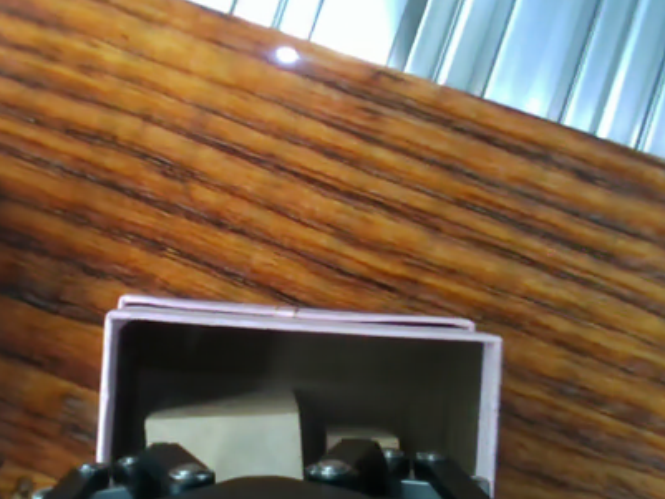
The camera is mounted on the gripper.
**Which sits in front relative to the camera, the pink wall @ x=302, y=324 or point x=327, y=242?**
The pink wall @ x=302, y=324

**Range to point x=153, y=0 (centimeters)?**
33.9 cm

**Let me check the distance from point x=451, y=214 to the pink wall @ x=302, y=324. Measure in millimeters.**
115 mm

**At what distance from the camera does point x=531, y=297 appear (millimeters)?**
349 mm

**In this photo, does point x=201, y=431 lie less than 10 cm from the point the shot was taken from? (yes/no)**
No

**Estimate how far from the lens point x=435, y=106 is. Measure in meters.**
0.349 m

